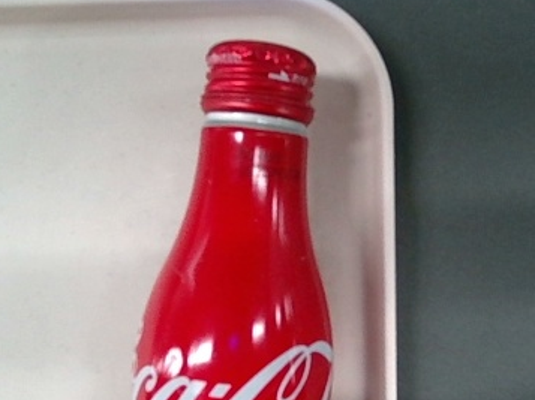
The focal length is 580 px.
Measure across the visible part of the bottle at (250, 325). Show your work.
Actual size ≈ 4.7 cm
Edges: (145, 321), (330, 329)
Apparent size = sqrt((330 - 145)^2 + (329 - 321)^2) = 185 px
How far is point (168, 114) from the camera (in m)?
0.18
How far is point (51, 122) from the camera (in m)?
0.18
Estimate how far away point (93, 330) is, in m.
0.19
